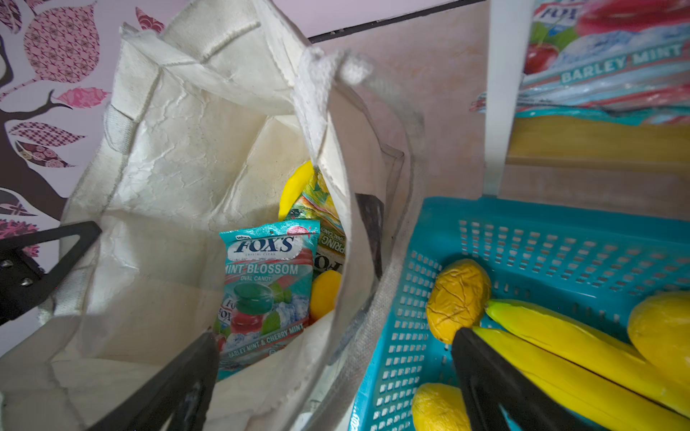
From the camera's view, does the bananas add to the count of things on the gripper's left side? no
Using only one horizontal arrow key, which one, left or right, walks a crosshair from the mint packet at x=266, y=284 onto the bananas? right
